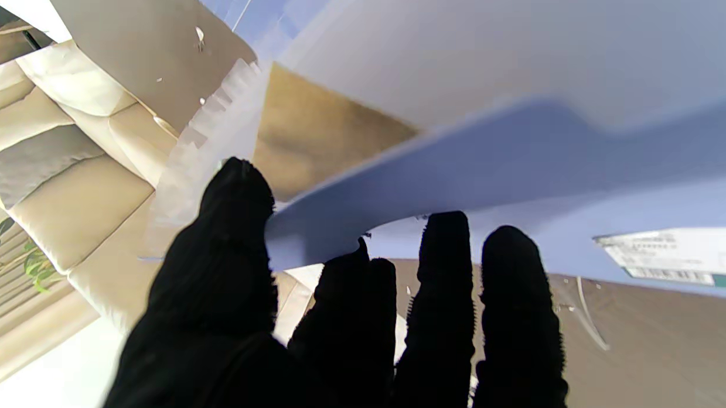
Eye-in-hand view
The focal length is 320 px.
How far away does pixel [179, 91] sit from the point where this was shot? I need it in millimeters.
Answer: Seen from the camera, pixel [179, 91] lies at a depth of 516 millimeters.
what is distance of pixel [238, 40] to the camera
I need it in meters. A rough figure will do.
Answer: Pixel [238, 40] is at a depth of 0.32 meters.
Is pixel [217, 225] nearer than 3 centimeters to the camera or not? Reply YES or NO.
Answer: NO
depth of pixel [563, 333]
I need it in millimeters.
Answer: Relative to the camera, pixel [563, 333] sits at a depth of 274 millimeters.
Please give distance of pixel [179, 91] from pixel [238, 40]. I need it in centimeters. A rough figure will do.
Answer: distance from pixel [179, 91] to pixel [238, 40] is roughly 26 centimeters
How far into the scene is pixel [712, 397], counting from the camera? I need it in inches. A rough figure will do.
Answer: The depth of pixel [712, 397] is 9 inches.
